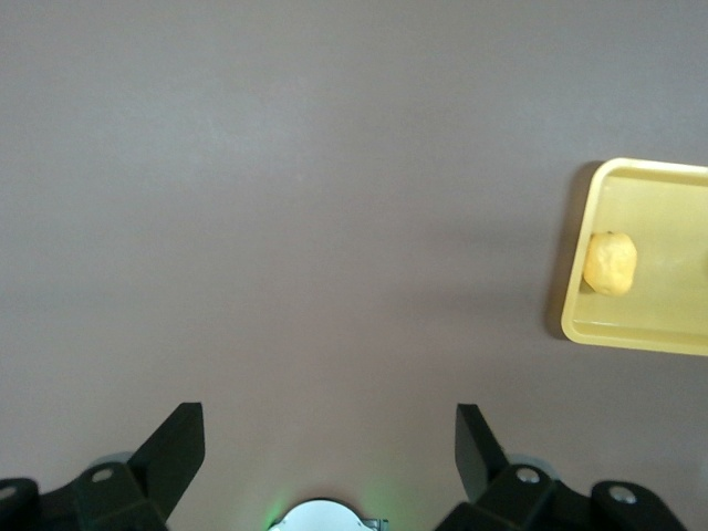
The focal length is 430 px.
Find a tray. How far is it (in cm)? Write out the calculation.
Pixel: (655, 201)
Edge pixels: (633, 347), (652, 162)
Span in pixels = sqrt((652 - 633)^2 + (347 - 162)^2) = 186 px
Physical span: about 26.1 cm
Depth = focal length * physical span / span in pixels = 430 * 26.1 / 186 = 60.3 cm
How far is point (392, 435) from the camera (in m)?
0.671
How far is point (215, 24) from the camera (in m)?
0.549
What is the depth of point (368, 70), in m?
0.558
